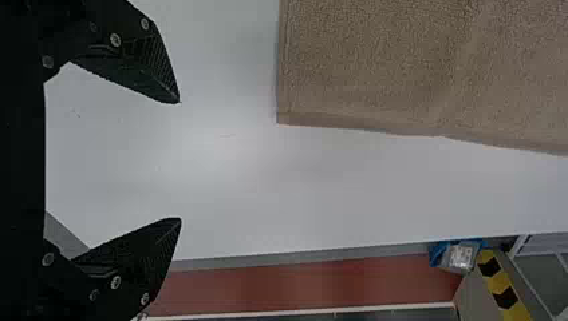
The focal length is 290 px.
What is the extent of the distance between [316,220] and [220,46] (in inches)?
9.25

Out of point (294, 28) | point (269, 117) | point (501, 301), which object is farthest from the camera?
point (501, 301)

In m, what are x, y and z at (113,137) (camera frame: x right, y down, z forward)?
(-0.177, -0.022, 0.292)

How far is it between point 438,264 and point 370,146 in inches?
73.89

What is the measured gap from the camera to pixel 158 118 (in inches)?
10.94

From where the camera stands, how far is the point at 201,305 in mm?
2535

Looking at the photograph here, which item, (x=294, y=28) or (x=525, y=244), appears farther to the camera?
(x=525, y=244)

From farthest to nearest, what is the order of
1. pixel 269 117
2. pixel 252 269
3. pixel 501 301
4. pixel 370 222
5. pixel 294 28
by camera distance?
pixel 252 269
pixel 501 301
pixel 370 222
pixel 269 117
pixel 294 28

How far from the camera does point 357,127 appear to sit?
27.9 cm

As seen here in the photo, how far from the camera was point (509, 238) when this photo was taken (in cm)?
178.7

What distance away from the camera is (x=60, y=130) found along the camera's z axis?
286mm

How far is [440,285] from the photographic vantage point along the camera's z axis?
7.382 ft

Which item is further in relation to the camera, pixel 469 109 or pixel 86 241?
pixel 86 241

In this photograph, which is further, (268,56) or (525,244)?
(525,244)

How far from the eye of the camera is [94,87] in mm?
257

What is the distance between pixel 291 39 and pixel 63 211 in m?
0.360

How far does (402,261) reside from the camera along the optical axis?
78.95 inches

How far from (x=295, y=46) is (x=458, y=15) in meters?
0.121

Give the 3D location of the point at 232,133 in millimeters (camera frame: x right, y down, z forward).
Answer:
(-55, -26, 288)

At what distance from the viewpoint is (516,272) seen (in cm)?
172.8

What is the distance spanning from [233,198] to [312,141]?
124mm

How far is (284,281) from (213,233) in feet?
6.575

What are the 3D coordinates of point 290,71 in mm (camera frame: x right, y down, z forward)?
(1, -73, 243)
